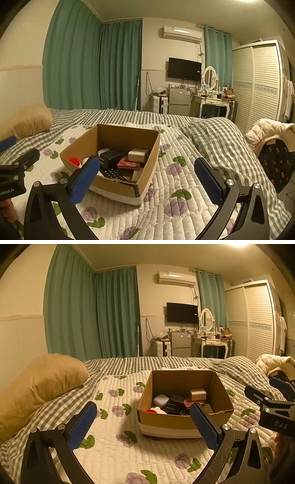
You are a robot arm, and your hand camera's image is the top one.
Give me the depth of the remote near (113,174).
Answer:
Roughly 28.5 cm.
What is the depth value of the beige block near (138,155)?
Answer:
Roughly 32.0 cm.
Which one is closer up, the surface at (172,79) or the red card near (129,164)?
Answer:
The red card near (129,164).
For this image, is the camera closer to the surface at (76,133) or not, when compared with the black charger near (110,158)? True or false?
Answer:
False.
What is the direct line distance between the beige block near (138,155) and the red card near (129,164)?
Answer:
Roughly 3.9 cm.
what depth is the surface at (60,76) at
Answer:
Roughly 103.8 cm.
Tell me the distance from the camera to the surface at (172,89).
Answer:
Roughly 194.7 cm.
